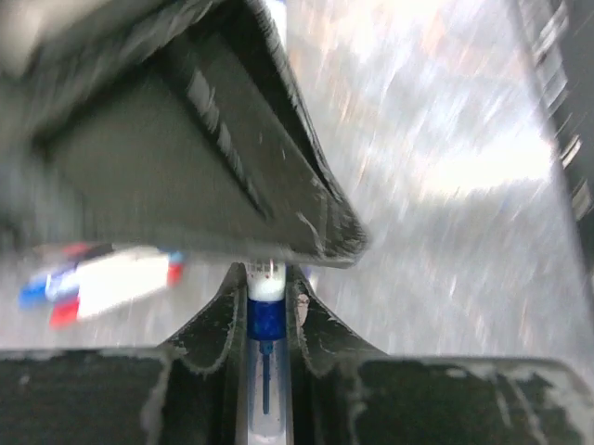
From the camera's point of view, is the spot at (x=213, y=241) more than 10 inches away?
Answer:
No.
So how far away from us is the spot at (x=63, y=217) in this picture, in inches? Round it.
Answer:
About 3 inches.
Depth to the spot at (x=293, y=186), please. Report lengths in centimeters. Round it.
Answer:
Somewhere near 13 centimeters.
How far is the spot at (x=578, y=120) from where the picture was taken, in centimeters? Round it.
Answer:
That's 26 centimeters.
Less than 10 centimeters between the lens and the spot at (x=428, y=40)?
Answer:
No.
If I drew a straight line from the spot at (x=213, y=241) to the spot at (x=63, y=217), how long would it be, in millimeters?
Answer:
My estimate is 38 millimeters.
